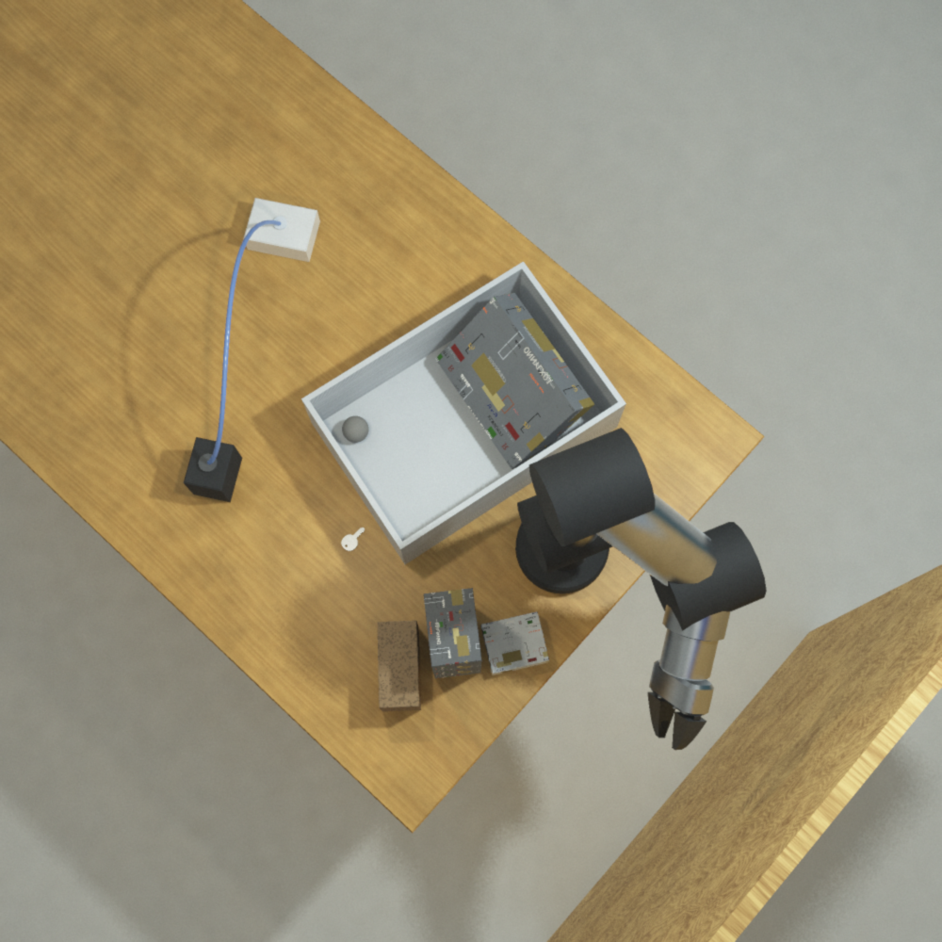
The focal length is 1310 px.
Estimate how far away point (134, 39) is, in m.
2.13
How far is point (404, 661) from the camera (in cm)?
181.1
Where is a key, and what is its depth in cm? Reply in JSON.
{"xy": [351, 540], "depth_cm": 192.6}
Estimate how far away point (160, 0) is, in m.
2.15
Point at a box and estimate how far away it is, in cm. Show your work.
Location: (513, 380)
Endpoints: (470, 321), (555, 440)
Size in pixels = √((555 − 470)² + (440 − 321)²) = 146 px
True size ≈ 21.3 cm
Depth = focal length × true size ÷ size in pixels = 1310 × 21.3 ÷ 146 = 191.1 cm
